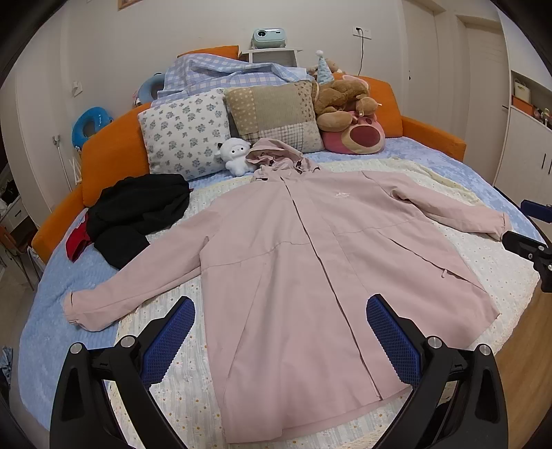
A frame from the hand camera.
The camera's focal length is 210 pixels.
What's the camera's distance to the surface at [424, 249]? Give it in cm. 40.4
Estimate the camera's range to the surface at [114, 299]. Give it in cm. 37.2
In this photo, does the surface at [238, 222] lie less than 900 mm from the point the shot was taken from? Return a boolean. True
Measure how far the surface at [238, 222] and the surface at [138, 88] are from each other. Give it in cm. 119.5
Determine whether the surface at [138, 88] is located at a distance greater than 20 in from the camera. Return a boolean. True
